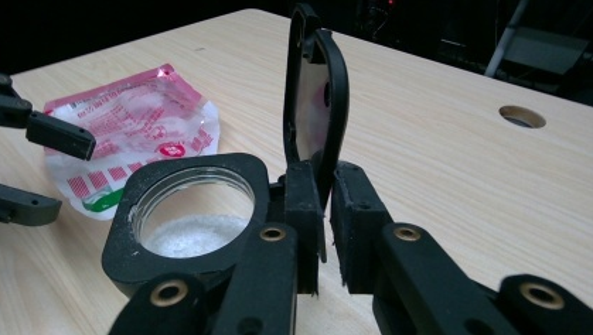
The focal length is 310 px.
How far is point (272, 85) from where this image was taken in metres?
0.407

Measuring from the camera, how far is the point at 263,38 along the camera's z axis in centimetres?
52.6

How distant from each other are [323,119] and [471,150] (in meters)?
0.279

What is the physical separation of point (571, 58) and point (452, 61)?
2.161 feet

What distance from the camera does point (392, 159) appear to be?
30.2 cm

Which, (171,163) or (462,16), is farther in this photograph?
(462,16)

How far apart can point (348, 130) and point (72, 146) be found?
248mm

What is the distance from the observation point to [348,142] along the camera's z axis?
32.1 centimetres

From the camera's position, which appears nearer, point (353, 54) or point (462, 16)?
point (353, 54)

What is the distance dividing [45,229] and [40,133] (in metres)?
0.077

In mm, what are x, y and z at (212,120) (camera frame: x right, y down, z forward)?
(-83, -47, 306)

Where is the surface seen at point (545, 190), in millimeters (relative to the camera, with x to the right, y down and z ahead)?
(225, 20, 277)

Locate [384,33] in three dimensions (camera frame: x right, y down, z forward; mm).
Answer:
(527, -807, 1837)

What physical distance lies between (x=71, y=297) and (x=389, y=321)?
21.3 centimetres

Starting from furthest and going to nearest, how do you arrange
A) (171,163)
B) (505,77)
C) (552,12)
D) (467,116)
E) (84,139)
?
(505,77) → (552,12) → (467,116) → (84,139) → (171,163)

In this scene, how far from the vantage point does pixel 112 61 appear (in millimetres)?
450

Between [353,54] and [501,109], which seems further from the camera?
[353,54]

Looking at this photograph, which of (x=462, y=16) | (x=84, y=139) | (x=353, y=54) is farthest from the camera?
(x=462, y=16)

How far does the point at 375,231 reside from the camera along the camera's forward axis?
0.075 meters

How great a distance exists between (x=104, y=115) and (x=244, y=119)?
0.451 ft

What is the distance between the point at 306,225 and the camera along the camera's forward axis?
0.076 m

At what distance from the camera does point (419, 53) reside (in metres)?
1.635

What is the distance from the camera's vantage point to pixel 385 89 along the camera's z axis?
0.406m
